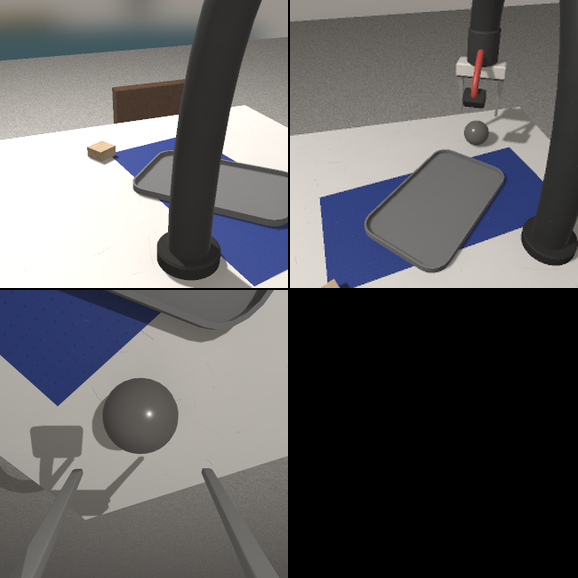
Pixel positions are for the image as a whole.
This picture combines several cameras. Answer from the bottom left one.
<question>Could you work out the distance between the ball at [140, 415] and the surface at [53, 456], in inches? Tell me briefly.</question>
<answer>Measured point to point, the ball at [140, 415] and the surface at [53, 456] are 6in apart.</answer>
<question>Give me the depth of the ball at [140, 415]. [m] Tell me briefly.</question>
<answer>The z-distance from the camera to the ball at [140, 415] is 0.10m.</answer>
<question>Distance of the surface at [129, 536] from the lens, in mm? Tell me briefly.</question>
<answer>The surface at [129, 536] lies at roughly 1642mm from the camera.</answer>
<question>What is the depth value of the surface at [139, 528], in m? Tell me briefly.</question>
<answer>The surface at [139, 528] is at a depth of 1.56m.</answer>
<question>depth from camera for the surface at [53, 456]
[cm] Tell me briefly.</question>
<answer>The camera sees the surface at [53, 456] at a depth of 20cm.</answer>
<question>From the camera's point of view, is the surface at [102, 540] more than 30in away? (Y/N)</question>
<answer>Y.</answer>
